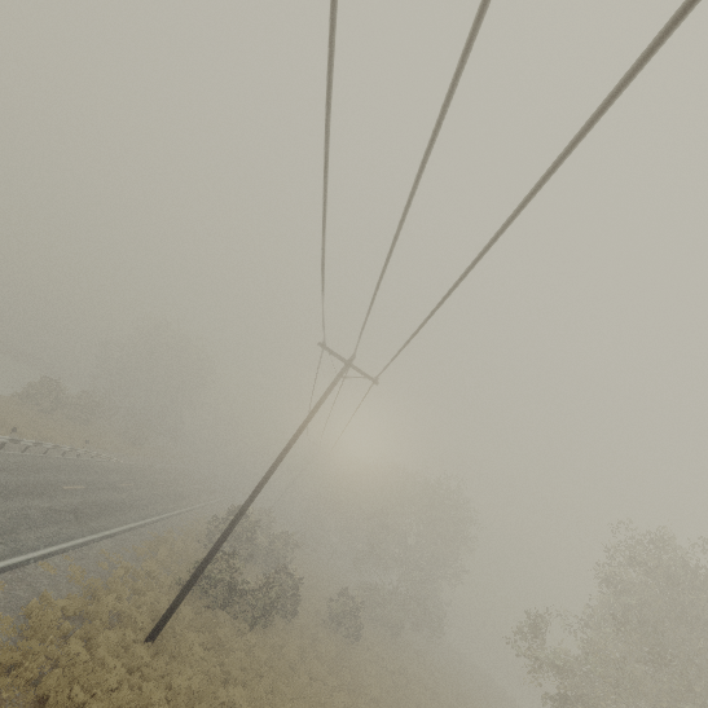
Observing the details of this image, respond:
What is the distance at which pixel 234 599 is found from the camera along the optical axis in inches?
772

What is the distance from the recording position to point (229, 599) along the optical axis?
65.9 feet

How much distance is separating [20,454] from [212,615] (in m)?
13.8

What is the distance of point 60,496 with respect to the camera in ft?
65.3

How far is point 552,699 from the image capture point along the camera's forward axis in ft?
54.2

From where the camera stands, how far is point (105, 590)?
14.4 m

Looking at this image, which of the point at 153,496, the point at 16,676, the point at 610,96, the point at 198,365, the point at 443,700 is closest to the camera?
the point at 610,96

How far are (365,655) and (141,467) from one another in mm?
25318

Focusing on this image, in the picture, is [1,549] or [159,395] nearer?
[1,549]

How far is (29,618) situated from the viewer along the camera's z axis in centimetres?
1126

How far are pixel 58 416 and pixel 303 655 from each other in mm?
30239

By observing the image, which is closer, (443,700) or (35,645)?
(35,645)

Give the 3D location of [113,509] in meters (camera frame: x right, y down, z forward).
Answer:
(-13.44, 8.75, 22.87)

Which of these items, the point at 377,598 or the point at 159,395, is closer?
the point at 377,598

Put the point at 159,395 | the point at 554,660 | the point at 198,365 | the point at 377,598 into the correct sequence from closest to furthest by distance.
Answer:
the point at 554,660 → the point at 377,598 → the point at 159,395 → the point at 198,365

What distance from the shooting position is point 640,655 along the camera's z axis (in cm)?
1515

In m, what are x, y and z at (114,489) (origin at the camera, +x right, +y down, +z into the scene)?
(-15.31, 8.78, 26.24)
